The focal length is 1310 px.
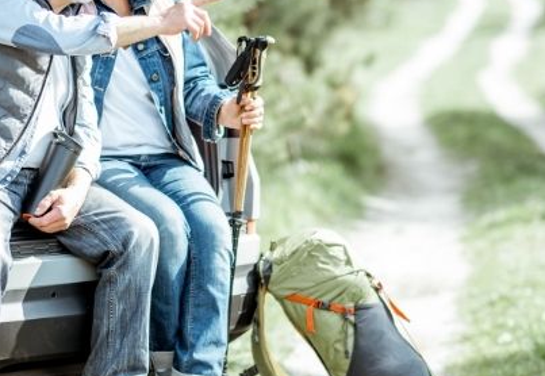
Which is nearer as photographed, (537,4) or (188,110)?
(188,110)

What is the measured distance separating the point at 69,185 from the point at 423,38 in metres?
43.0

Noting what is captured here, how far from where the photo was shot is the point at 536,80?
32441mm

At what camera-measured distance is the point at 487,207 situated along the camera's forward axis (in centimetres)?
1302

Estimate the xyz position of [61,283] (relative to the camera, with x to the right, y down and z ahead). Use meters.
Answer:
(-0.69, 0.31, 4.30)

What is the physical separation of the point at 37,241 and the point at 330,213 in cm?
831

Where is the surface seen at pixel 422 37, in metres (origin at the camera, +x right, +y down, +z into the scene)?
(5.38, -5.40, 47.08)

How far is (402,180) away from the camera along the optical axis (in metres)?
16.9

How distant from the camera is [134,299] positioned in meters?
4.35

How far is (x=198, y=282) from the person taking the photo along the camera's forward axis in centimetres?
463

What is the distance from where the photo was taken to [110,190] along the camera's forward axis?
4.70 m

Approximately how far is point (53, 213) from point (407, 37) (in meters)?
42.8

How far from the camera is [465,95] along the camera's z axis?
29.3m

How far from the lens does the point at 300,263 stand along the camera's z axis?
5213 millimetres

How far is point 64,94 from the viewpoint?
4.59m

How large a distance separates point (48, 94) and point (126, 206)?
467 mm

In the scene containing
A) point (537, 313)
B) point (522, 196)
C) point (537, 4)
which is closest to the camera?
point (537, 313)

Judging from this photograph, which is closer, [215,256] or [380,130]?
[215,256]

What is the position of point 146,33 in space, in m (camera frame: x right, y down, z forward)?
(-0.42, -0.52, 4.42)

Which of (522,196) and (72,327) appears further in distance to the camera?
(522,196)

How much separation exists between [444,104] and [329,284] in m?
22.7

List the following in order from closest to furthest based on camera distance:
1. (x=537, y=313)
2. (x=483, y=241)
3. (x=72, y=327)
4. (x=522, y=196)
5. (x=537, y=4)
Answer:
(x=72, y=327) → (x=537, y=313) → (x=483, y=241) → (x=522, y=196) → (x=537, y=4)

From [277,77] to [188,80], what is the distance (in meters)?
8.14
